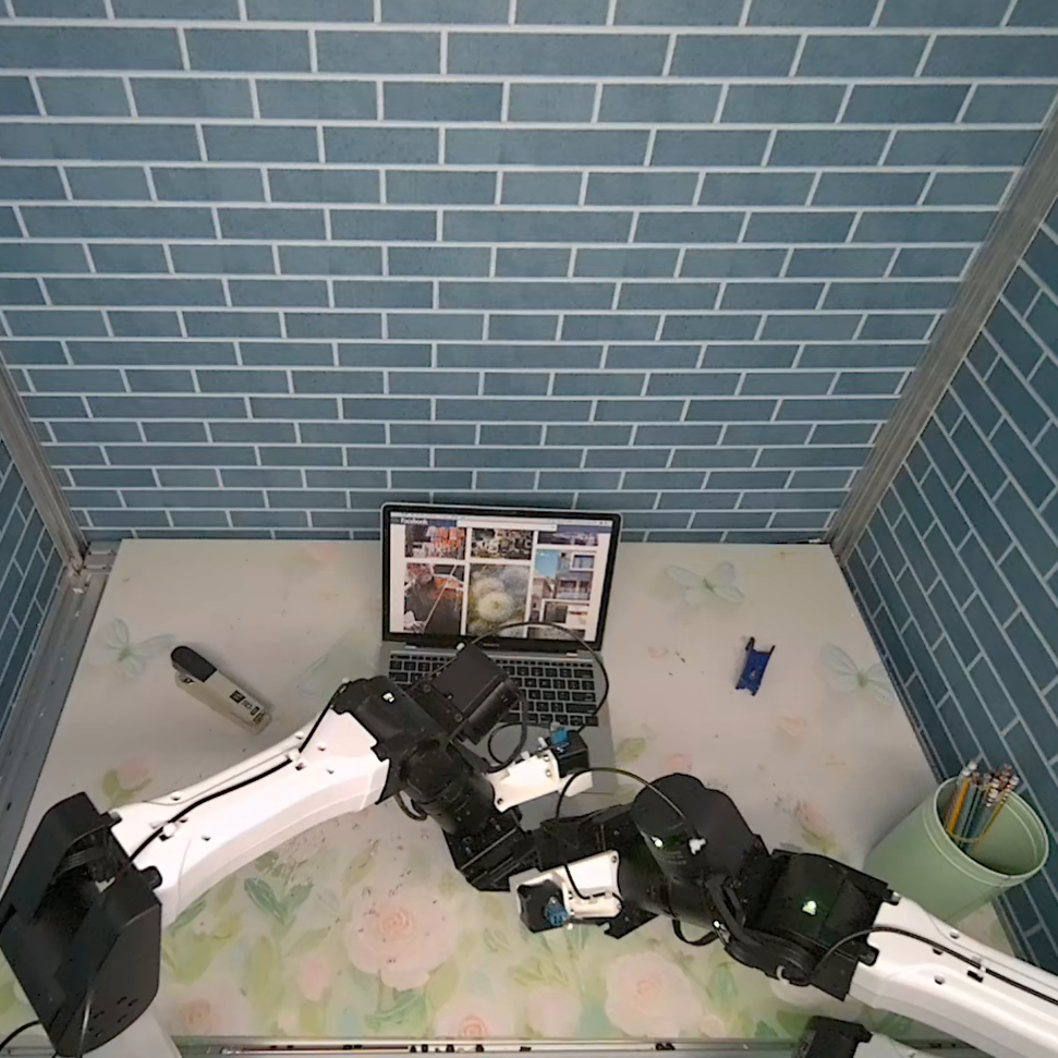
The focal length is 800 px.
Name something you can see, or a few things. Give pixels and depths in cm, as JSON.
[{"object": "blue plastic clip", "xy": [756, 659], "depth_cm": 108.1}, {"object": "green pencil cup", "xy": [923, 864], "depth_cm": 78.0}, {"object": "grey black handheld remote", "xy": [193, 671], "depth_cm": 102.0}, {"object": "silver open laptop", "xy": [532, 586], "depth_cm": 104.9}, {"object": "coloured pencils bundle", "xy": [980, 793], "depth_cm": 78.2}]
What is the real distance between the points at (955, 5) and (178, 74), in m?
0.73
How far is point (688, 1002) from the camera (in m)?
0.82
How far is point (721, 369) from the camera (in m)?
1.03
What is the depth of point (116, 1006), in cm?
45.4
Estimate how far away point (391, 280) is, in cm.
94.0
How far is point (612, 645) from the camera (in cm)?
111.1
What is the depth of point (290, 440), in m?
1.12
